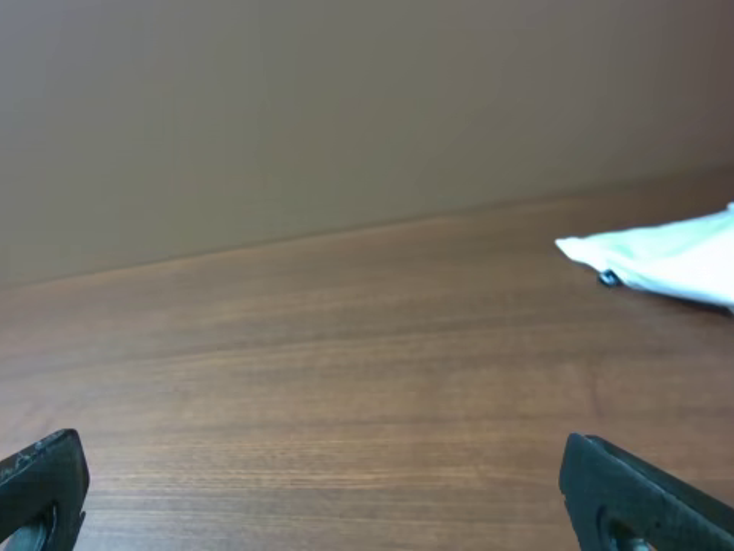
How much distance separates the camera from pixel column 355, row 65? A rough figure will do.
21 inches
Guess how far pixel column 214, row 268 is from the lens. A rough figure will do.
25 inches
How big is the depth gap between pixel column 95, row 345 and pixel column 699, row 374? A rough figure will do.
8 inches
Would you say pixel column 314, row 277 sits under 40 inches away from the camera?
Yes
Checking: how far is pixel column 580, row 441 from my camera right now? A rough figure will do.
4 inches
